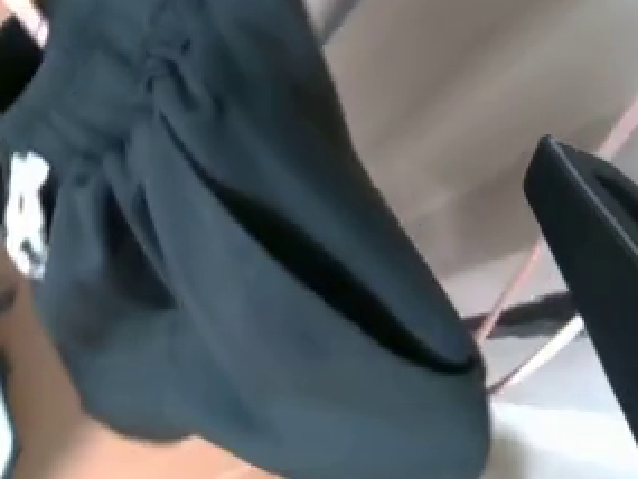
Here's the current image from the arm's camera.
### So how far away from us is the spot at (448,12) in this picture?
89.3 cm

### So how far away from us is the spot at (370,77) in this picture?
108.4 cm

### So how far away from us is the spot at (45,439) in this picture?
113.3 cm

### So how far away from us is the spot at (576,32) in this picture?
69.3 cm

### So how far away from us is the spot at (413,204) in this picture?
118.1 cm

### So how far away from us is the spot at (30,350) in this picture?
115.2 cm

